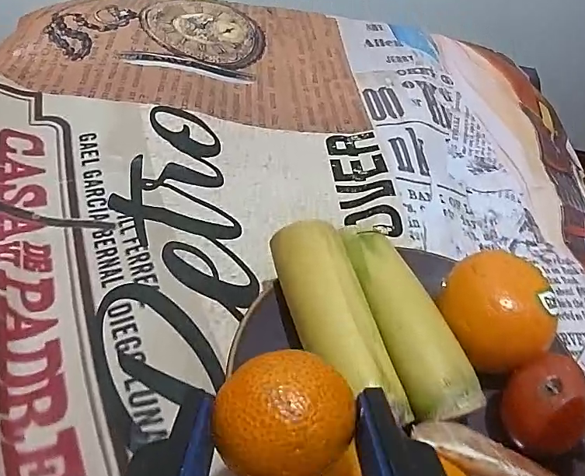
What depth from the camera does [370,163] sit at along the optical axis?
1.194ft

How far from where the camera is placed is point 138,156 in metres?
0.327

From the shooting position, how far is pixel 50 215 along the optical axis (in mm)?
275

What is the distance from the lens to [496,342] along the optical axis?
211 mm

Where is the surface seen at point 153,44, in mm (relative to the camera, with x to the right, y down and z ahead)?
(-125, -178, 398)

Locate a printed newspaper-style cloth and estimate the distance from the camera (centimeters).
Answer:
(38, 262), 24.7 centimeters

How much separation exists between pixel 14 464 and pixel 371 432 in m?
0.157

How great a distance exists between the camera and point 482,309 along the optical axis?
21.5cm

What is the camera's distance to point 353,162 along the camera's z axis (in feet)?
1.211

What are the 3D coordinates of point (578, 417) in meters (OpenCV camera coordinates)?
(0.133, 0.080, 0.181)

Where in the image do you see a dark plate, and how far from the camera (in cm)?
[259,324], 22.3 cm

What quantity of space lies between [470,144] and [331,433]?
368mm

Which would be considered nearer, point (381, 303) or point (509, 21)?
point (381, 303)

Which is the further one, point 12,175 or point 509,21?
point 509,21

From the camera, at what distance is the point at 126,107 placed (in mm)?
350

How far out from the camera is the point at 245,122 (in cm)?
38.3

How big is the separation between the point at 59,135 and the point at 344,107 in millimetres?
246

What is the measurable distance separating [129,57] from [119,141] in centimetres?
10.1

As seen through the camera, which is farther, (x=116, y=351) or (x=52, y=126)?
(x=52, y=126)
